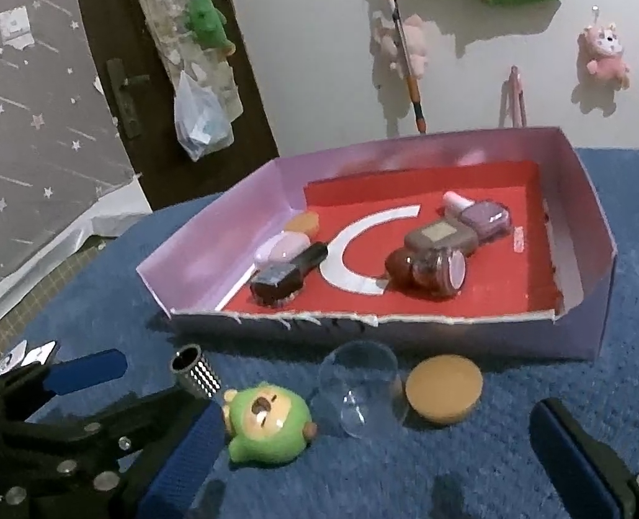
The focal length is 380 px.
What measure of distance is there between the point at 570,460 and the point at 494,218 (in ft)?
0.760

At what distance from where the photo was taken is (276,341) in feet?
0.856

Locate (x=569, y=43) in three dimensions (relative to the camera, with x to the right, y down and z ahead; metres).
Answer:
(0.871, -0.838, 1.012)

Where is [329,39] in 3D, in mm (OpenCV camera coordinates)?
(11, -897, 1369)

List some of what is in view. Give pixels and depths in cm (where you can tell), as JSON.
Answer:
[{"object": "clear plastic dome", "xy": [359, 384]}, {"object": "tan round lid", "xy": [443, 381], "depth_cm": 16.9}]

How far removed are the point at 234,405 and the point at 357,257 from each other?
18.1cm

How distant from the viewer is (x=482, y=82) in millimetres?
1246

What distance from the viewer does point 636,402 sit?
0.126m

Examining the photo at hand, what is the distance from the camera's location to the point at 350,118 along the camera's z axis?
1.547 m

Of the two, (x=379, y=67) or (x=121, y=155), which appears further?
(x=379, y=67)

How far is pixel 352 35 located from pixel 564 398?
5.004 feet

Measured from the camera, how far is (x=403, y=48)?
1.194 meters

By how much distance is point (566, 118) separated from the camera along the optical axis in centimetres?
117.8

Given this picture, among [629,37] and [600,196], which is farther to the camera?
[629,37]

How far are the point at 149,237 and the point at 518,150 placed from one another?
557 mm

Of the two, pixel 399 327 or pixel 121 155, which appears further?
pixel 121 155

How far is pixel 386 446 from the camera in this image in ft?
0.543

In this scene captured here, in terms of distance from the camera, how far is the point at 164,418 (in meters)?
0.132
